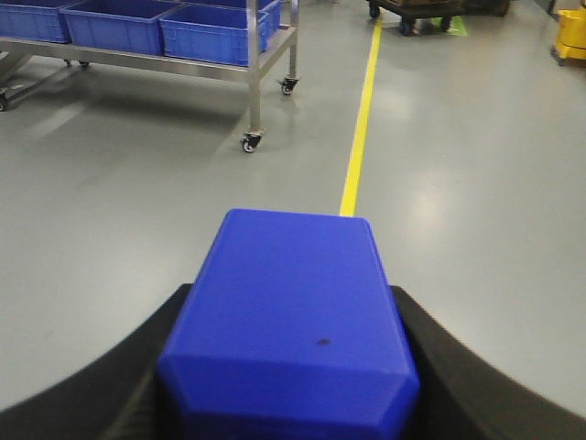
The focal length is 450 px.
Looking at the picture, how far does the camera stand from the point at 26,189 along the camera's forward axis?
1.864 meters

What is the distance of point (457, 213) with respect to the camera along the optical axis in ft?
6.033

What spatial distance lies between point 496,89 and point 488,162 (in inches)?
39.45

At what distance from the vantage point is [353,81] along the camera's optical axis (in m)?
2.969

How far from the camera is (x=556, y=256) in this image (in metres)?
1.650

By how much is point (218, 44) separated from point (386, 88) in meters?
1.285

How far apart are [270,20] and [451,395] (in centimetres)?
234.9

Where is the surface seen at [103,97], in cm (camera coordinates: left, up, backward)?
(108.9, 61.5, -262.3)

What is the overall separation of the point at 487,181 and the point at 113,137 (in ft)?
5.833

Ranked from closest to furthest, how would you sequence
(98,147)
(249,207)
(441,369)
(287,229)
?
(441,369) → (287,229) → (249,207) → (98,147)

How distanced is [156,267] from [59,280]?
0.297 m

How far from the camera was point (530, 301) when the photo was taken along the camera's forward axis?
147.0 centimetres

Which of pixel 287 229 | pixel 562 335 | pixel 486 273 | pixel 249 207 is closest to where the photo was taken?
pixel 287 229

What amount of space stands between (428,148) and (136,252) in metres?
1.467

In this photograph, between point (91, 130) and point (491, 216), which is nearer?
point (491, 216)

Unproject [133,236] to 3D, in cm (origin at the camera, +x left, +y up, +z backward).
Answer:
(57.8, -11.7, -165.1)

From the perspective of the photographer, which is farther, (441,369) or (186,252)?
(186,252)

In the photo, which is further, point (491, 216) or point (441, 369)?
point (491, 216)

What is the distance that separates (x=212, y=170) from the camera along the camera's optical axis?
203.3 cm

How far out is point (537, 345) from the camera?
133.2cm

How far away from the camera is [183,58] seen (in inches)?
81.75

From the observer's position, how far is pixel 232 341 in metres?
0.085

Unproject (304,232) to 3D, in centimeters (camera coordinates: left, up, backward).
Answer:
(-0.3, -0.8, -12.5)
